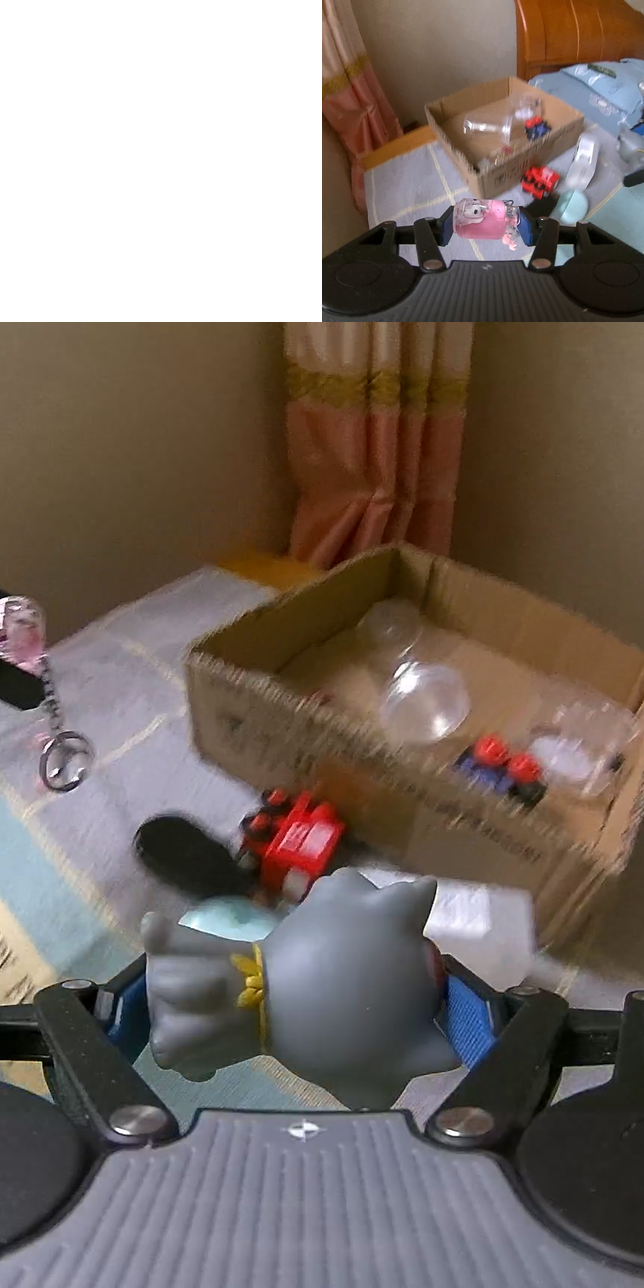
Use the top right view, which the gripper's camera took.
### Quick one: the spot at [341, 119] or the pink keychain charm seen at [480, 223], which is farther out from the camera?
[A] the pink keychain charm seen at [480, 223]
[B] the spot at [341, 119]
[B] the spot at [341, 119]

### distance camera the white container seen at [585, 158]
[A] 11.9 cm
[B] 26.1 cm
[B] 26.1 cm

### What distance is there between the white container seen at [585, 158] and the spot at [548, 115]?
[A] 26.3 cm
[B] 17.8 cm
[B] 17.8 cm

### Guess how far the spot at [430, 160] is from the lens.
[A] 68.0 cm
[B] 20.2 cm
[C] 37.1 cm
[C] 37.1 cm

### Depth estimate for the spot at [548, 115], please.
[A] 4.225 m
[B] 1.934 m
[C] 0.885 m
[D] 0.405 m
[D] 0.405 m

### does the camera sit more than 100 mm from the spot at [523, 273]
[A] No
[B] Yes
[A] No

